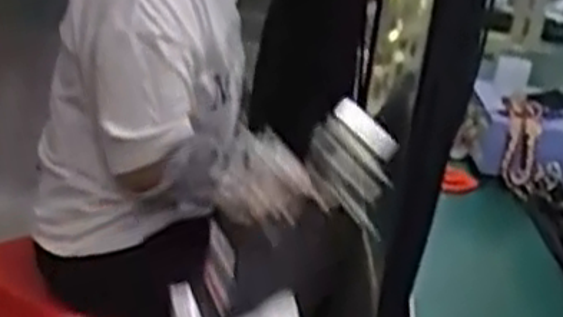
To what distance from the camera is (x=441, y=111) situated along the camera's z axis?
792 millimetres

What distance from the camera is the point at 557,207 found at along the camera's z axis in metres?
1.16

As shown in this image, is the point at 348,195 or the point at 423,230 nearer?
the point at 348,195

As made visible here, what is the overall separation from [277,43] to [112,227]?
0.57 metres

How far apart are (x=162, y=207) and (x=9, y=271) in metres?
0.40

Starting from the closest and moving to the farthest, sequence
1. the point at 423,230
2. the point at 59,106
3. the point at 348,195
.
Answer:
the point at 348,195 → the point at 423,230 → the point at 59,106

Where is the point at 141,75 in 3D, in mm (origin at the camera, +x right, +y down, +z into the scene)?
(-172, -101, 1172)

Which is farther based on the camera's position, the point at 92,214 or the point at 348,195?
the point at 92,214

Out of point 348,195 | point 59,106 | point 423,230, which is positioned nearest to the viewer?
point 348,195

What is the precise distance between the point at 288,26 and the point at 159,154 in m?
0.45

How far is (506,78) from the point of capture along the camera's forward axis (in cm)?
142.6

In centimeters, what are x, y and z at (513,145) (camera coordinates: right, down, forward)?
(30.0, -1.6, 126.3)

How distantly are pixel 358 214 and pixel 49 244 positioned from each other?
1025 mm

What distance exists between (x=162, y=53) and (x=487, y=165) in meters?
0.46

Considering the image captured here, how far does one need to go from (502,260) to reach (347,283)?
1.354 feet

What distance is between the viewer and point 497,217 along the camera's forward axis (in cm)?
123.2

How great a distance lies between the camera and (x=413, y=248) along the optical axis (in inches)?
34.15

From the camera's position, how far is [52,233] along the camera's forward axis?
1.34 m

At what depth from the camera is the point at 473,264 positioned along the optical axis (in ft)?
3.52

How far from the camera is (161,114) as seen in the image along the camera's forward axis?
123.8cm

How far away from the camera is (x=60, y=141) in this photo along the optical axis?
1.27m

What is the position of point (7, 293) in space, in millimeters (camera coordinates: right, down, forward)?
(-432, 212, 1493)
